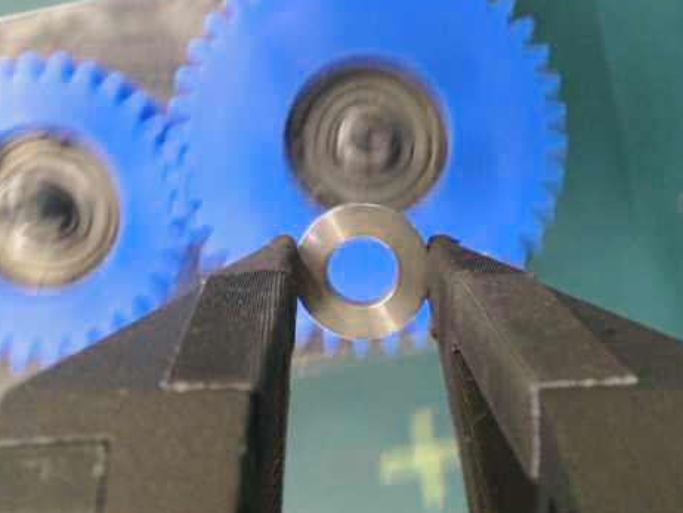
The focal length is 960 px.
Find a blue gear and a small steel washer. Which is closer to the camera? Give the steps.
Blue gear: pixel (19, 95), depth ~ 20.0 cm
Small steel washer: pixel (352, 320), depth ~ 16.0 cm
Depths: 16.0 < 20.0
Closer to the camera: small steel washer
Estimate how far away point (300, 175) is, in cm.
20.1
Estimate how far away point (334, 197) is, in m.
0.201
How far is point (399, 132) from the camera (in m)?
0.198
